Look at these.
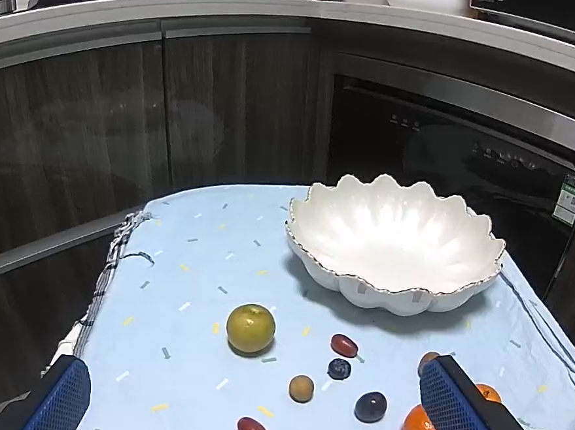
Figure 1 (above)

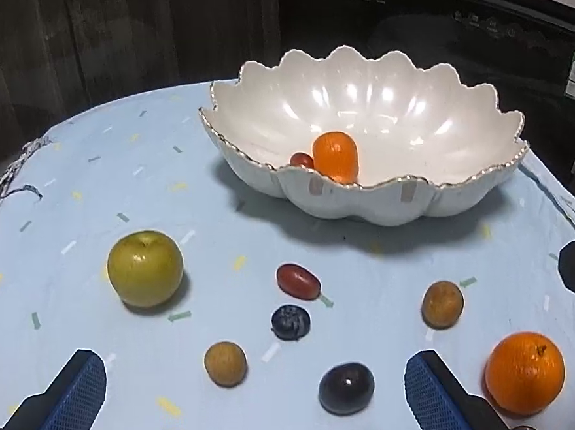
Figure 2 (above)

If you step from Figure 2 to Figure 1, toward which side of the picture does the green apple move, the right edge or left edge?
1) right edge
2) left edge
1)
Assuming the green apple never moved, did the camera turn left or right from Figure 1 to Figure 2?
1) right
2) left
1)
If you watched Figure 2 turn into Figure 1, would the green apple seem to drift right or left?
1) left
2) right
2)
